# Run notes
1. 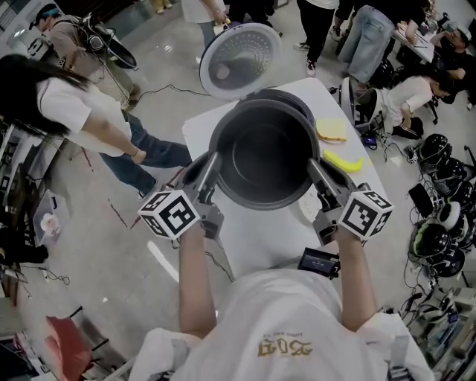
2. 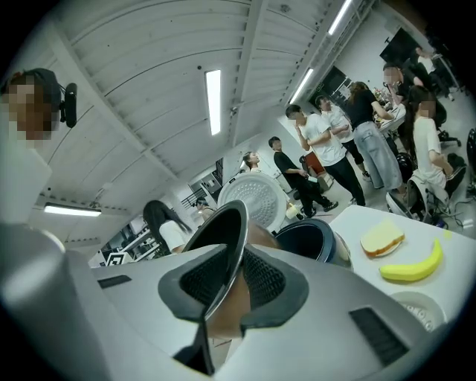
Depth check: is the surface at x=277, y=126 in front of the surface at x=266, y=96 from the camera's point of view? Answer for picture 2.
Nope
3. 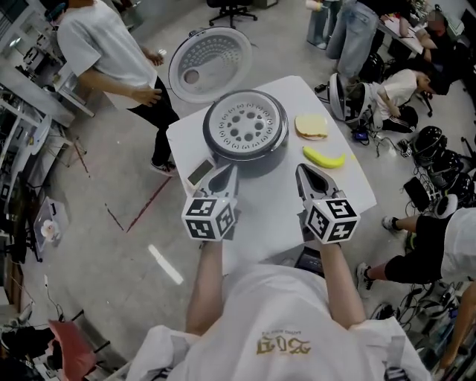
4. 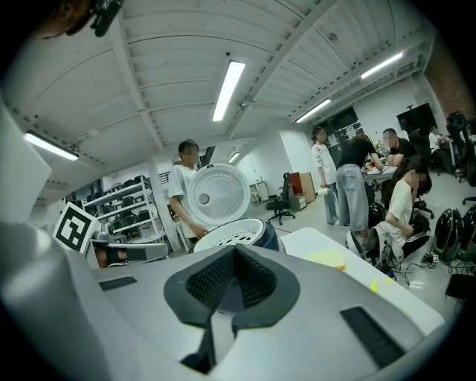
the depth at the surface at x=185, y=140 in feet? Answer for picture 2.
7.1
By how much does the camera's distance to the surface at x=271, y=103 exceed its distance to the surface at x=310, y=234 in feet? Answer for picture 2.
8.3
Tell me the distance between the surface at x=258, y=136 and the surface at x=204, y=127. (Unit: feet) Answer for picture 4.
6.4
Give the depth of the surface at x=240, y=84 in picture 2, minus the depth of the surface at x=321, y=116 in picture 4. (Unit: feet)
-4.1
